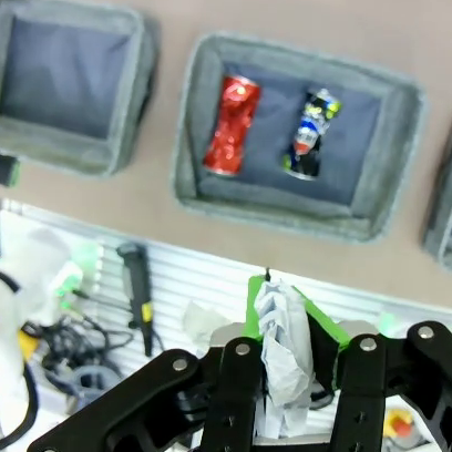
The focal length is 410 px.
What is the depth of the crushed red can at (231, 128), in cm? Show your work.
Real size ≈ 12.4 cm
Edge pixels: (220, 174), (244, 77)
Size in pixels = √((244 - 220)² + (174 - 77)²) = 100 px
Depth = focal length · real size / size in pixels = 410 · 12.4 / 100 = 50.8 cm
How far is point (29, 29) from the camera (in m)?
0.506
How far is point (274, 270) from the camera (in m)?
0.604
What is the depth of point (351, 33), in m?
0.503
